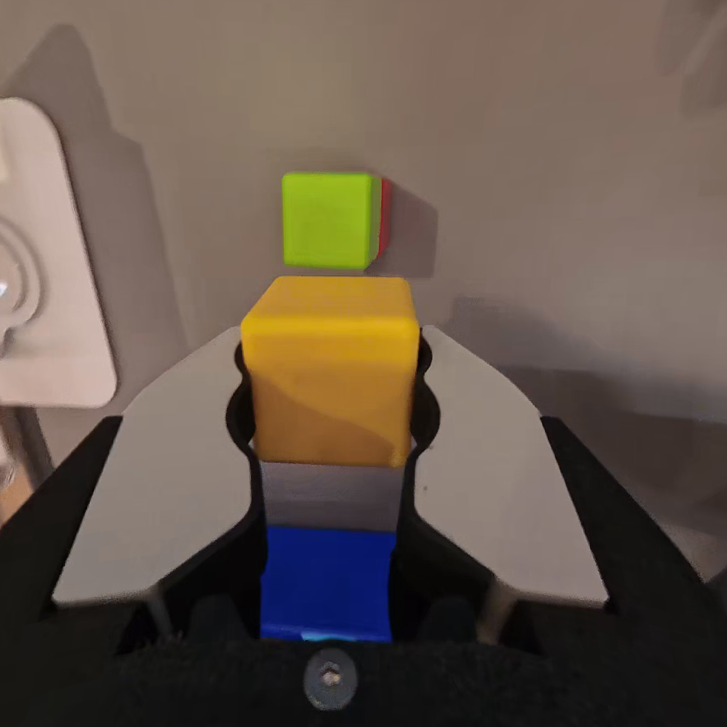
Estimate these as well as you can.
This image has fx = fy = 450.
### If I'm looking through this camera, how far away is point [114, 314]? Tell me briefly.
The picture puts point [114, 314] at a depth of 13.3 in.

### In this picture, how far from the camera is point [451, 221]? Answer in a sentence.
In this image, the depth of point [451, 221] is roughly 10.9 in.

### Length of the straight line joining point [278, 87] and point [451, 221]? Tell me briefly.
Straight-line distance, point [278, 87] to point [451, 221]: 5.1 in.

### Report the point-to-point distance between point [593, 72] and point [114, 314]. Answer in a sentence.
A straight line from point [593, 72] to point [114, 314] would be 13.6 in long.

